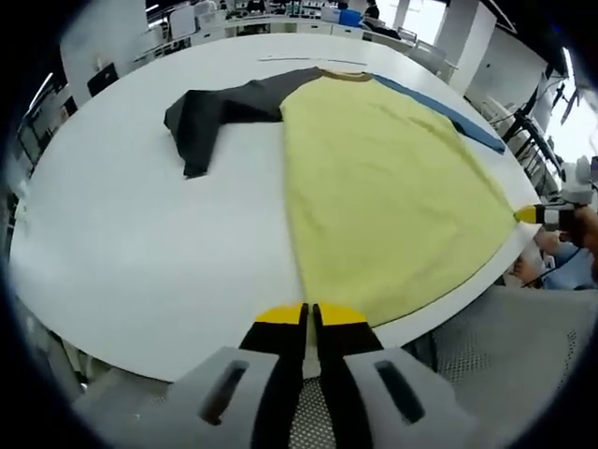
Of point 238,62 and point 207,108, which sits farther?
point 238,62

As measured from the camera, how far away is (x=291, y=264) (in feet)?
0.47

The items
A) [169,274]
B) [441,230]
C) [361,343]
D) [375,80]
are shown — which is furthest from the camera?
[375,80]

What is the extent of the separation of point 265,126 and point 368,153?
12.6cm

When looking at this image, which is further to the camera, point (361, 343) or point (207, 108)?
point (207, 108)

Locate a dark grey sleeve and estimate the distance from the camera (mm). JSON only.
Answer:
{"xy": [210, 117], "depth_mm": 188}

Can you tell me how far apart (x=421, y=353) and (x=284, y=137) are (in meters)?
0.25

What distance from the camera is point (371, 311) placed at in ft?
0.42

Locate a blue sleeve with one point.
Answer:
(478, 132)

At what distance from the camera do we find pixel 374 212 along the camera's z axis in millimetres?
164

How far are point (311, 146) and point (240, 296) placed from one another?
158 mm

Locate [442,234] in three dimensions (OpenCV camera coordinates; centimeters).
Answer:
(13.2, 1.3, 16.1)

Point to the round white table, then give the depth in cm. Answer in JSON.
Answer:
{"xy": [140, 253], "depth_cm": 13.3}

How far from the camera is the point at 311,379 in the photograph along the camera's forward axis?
4.02 inches

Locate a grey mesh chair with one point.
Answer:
[509,360]

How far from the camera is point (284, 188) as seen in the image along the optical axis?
0.17m

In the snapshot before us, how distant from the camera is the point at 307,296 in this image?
132 millimetres

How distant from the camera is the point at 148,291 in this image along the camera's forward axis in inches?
4.67

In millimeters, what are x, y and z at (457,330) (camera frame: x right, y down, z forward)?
(137, 100, 120)

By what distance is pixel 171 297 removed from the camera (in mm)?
120

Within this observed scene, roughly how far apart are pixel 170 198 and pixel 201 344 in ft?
0.46
